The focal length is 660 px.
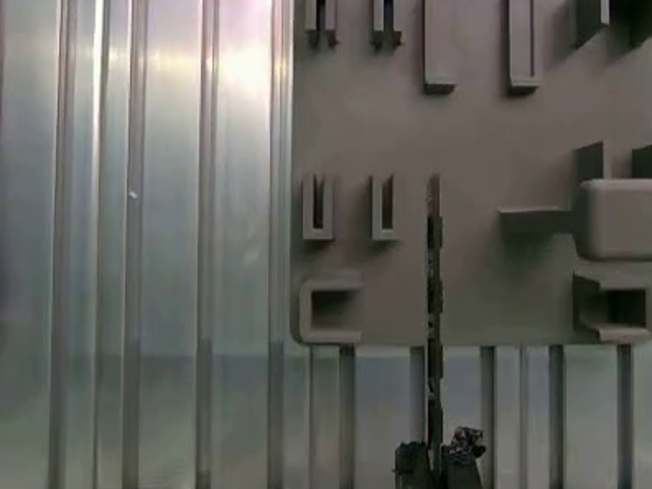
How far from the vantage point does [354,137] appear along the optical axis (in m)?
0.36

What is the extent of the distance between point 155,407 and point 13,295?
9.9 cm

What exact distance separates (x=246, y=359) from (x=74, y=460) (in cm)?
10.7

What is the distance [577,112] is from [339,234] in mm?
151

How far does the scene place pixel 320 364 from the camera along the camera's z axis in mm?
372

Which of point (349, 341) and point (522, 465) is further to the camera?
point (522, 465)

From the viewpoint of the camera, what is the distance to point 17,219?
1.238 feet

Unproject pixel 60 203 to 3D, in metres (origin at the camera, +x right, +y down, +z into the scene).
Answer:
(-0.147, -0.024, 0.377)

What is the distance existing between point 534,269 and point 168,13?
0.25 meters

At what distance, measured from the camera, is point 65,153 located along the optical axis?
378 millimetres

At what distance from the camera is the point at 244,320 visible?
14.70 inches

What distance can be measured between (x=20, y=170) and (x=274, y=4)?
0.553 ft

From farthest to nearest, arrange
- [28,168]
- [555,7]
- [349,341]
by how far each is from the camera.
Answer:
1. [28,168]
2. [555,7]
3. [349,341]

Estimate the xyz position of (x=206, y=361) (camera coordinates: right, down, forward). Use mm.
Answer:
(-65, 64, 375)

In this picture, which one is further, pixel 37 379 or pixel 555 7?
pixel 37 379

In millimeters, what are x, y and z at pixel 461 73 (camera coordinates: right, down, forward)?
(77, -96, 357)

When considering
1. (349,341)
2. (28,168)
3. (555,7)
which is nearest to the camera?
(349,341)

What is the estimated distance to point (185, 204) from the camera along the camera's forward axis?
0.37 m

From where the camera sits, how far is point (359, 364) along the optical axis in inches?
14.59

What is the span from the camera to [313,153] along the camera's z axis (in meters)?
0.36

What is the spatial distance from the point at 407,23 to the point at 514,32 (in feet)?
0.20

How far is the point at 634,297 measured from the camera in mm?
328
